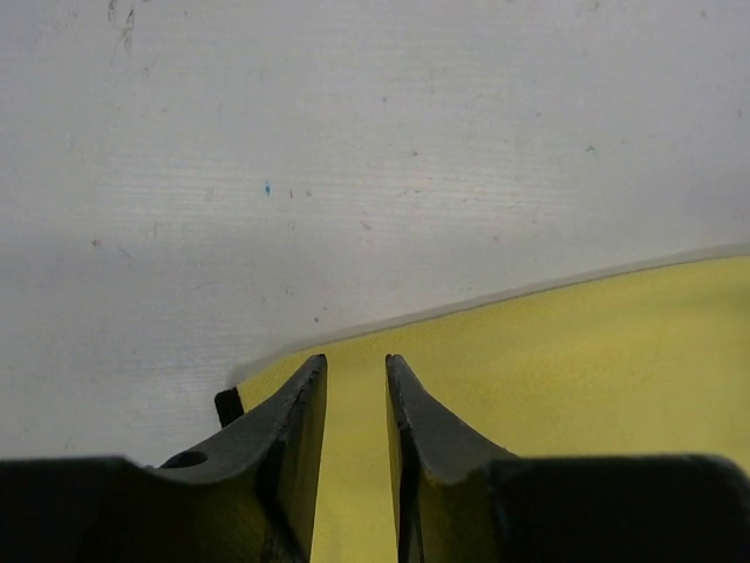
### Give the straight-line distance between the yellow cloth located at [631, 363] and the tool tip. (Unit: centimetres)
17.2

